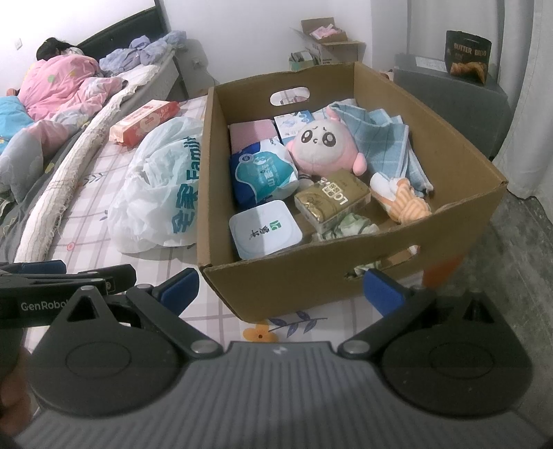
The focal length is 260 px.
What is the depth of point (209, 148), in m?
0.261
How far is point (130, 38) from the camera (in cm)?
134.1
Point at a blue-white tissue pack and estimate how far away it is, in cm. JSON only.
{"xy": [263, 173], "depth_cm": 31.1}
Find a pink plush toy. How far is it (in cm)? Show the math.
Location: (323, 147)
Edge pixels: (301, 173), (351, 135)
Apparent span = √((351 − 301)² + (173 − 135)²) = 63 px
True span ≈ 8.0 cm
Depth = focal length × true span ÷ apparent span = 260 × 8.0 ÷ 63 = 33.0 cm
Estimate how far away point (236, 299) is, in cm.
19.9
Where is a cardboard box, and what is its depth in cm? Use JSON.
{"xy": [460, 145], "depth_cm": 21.2}
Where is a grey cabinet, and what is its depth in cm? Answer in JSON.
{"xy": [449, 90], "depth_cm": 77.0}
